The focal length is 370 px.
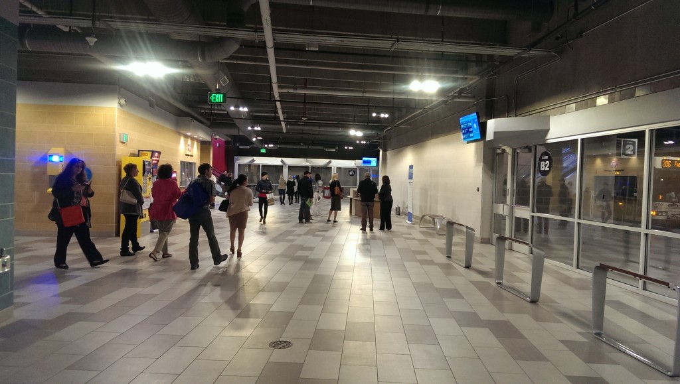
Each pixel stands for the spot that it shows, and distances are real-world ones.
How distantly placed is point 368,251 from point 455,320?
3638 millimetres

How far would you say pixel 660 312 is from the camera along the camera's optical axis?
4449 mm

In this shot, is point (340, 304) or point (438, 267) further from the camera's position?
point (438, 267)

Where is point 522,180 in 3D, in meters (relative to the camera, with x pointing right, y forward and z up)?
(3.94, 8.02, 0.26)

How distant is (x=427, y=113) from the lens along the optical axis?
13320mm

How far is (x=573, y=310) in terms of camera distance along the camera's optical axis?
14.4 ft

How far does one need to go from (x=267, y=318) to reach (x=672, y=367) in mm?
3492

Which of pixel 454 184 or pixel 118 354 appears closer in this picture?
pixel 118 354

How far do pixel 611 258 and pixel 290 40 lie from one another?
6963 mm

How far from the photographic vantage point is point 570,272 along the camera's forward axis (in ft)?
20.7

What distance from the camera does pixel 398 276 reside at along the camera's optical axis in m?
5.66

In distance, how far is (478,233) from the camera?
902cm

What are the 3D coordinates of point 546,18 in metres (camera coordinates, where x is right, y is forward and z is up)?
(3.65, 6.54, 3.06)

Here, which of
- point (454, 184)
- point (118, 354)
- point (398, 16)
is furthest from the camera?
point (454, 184)

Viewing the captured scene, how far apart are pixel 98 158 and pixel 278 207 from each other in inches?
406

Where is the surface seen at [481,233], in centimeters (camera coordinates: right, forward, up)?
(340, 893, -101)

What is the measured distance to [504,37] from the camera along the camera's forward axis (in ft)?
26.8

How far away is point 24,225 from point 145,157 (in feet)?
9.25

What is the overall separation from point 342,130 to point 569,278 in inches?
622

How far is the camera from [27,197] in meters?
8.02

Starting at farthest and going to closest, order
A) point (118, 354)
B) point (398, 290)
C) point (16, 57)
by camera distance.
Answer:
point (398, 290) → point (16, 57) → point (118, 354)

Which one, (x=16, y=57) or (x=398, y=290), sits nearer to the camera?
(x=16, y=57)

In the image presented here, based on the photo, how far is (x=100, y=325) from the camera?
354 cm
